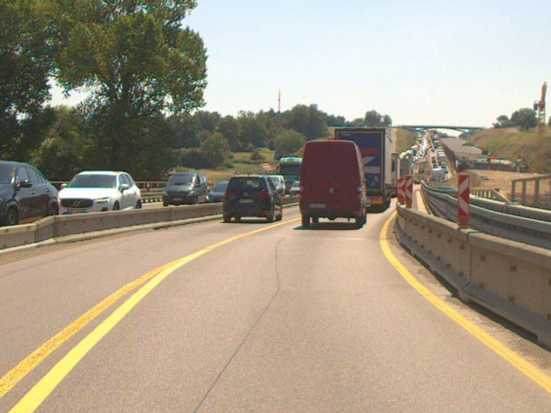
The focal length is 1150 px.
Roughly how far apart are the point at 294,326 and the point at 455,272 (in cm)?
519

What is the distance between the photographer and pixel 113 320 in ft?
38.8

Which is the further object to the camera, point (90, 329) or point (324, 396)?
point (90, 329)

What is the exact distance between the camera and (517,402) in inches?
313

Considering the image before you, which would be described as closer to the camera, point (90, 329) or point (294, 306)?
point (90, 329)

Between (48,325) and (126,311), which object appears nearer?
(48,325)

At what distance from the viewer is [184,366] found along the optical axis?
9.10 m

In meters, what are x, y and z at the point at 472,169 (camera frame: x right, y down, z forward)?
(2.65, -0.47, 15.60)

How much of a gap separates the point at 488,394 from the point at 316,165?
89.7ft

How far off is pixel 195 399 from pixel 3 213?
1249cm

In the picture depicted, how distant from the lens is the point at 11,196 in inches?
768

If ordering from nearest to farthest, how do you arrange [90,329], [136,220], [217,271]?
[90,329] < [217,271] < [136,220]

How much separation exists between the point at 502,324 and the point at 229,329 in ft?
9.43

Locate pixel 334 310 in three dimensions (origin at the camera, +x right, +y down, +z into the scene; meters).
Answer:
(0.67, 1.11, 13.00)

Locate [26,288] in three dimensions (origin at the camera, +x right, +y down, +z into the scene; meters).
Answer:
(-3.27, 1.02, 15.16)

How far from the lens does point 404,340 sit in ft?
35.3

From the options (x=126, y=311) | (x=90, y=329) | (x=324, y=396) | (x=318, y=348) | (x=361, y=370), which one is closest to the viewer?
(x=324, y=396)

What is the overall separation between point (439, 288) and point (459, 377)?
708 centimetres

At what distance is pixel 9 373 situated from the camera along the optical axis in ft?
28.3

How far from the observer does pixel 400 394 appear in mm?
8078

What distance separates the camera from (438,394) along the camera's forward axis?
8164mm

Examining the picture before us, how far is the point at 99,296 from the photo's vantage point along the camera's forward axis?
1420 centimetres

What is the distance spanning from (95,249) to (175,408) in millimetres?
15987
